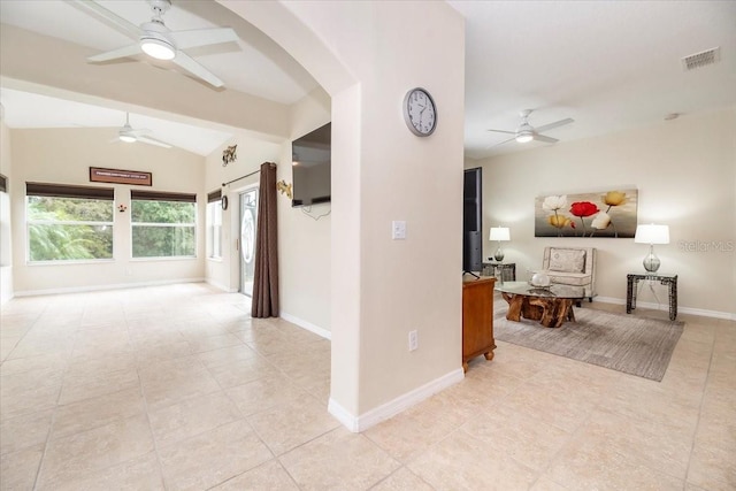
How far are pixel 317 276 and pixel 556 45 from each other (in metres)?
3.15

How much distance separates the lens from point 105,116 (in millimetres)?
5457

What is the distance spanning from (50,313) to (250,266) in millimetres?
2777

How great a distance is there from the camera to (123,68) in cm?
293

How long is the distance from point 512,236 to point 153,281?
7589 mm

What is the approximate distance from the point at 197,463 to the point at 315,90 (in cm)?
344

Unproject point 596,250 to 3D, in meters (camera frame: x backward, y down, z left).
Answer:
(-5.22, 0.08, -3.73)

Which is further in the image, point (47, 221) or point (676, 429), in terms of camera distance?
point (47, 221)

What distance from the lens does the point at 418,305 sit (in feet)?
6.86

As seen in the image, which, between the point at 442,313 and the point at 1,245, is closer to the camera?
the point at 442,313

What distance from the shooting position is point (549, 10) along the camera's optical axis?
7.72 ft

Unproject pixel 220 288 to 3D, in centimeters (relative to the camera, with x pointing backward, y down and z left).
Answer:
(-657, 87, 303)

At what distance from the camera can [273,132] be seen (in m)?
3.94

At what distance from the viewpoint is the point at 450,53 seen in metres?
2.29

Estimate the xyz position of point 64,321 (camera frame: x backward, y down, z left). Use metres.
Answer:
(-4.12, 0.98, 3.90)

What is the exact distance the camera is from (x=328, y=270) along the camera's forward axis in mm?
3463

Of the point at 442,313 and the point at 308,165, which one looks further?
the point at 308,165

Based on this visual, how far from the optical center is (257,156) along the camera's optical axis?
16.6ft

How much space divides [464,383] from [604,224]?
14.3 ft

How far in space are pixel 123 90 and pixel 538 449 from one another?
13.8 feet

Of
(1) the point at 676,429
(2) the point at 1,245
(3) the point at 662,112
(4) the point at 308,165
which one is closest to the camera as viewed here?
(1) the point at 676,429

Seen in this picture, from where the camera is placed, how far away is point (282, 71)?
322 centimetres

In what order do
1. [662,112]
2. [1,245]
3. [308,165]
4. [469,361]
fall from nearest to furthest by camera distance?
1. [469,361]
2. [308,165]
3. [662,112]
4. [1,245]
